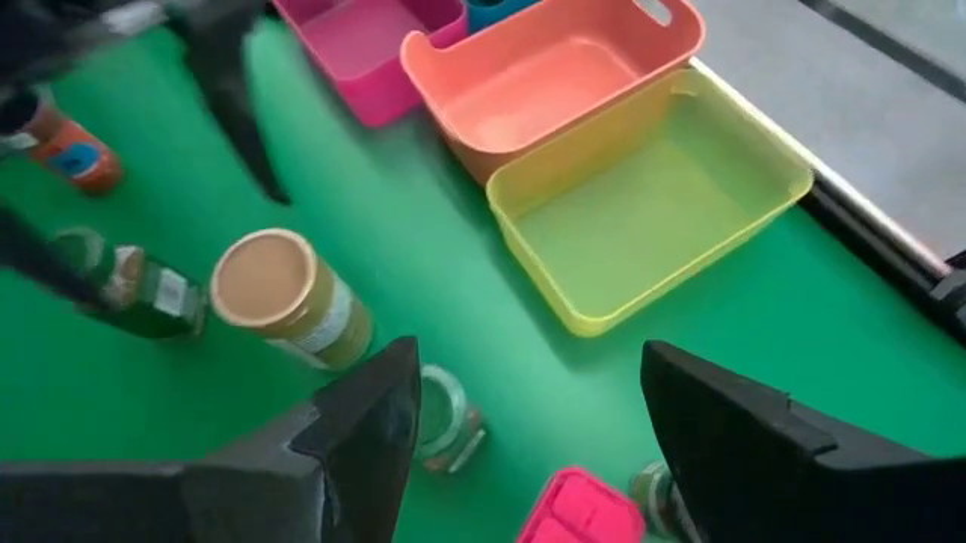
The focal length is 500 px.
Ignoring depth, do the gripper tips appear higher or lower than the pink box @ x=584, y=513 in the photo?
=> Higher.
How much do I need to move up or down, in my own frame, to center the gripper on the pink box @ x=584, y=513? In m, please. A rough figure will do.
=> Down 0.13 meters.
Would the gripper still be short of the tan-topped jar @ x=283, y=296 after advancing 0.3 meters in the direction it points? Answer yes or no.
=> No.
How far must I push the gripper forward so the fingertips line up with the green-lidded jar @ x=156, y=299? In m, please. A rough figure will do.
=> 0.21 meters.
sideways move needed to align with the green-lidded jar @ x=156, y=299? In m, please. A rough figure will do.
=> Left 0.23 meters.
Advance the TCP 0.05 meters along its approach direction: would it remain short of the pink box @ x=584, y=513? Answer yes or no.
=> Yes.
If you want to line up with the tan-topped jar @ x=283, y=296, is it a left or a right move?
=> Left.
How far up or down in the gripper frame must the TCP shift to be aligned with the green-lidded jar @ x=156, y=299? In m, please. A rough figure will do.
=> Down 0.08 meters.
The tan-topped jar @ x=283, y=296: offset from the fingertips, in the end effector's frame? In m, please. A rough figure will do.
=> Left 0.12 meters, down 0.05 meters, forward 0.14 meters.
